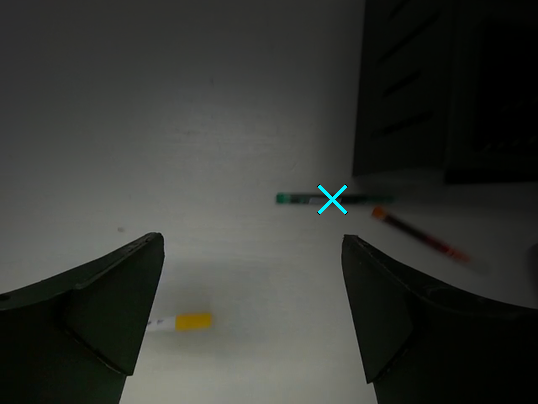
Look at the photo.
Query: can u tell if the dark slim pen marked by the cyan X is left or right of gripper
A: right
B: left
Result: A
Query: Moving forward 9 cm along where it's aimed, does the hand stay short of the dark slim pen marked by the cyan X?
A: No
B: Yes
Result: B
